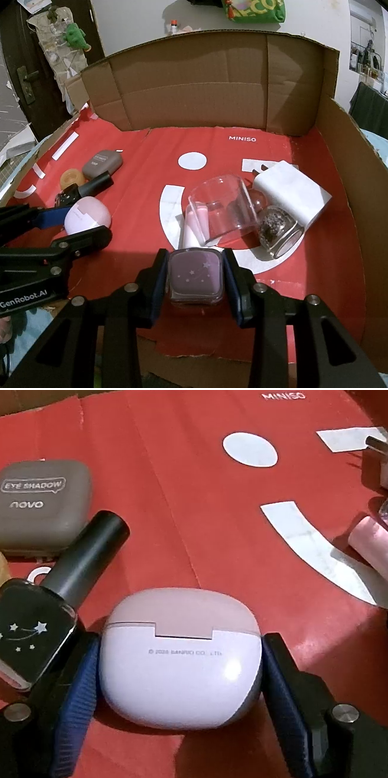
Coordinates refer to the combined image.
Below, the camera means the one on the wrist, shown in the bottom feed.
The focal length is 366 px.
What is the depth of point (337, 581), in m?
0.150
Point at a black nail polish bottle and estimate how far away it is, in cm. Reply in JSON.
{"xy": [22, 639], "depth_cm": 10.7}
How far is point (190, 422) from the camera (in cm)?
20.9
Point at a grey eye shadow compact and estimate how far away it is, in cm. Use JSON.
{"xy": [34, 506], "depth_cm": 14.3}
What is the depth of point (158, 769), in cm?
10.4
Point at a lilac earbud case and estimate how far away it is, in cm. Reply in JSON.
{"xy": [182, 663], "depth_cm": 9.8}
